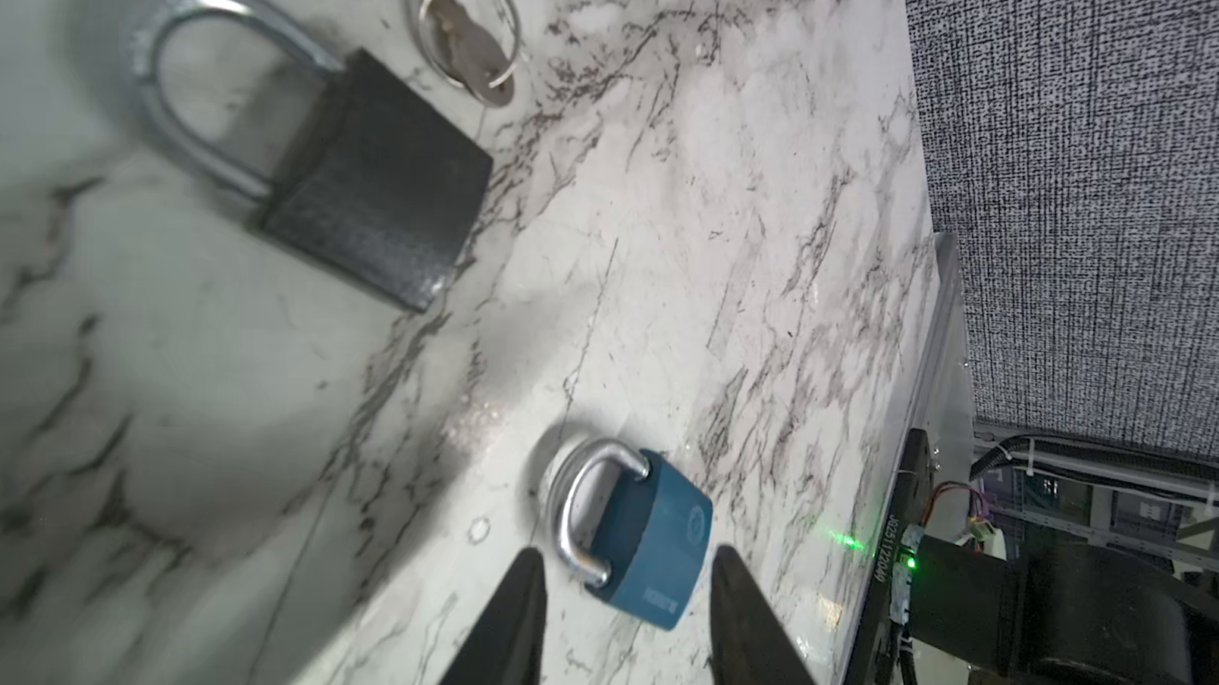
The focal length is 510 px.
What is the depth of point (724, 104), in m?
0.179
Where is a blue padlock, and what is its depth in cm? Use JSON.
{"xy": [640, 563], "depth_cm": 13.2}
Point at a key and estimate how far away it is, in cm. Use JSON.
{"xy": [474, 51], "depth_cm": 10.4}
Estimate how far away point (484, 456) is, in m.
0.111
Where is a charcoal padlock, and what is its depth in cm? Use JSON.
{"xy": [373, 196], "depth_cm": 8.2}
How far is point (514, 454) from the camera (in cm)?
11.7
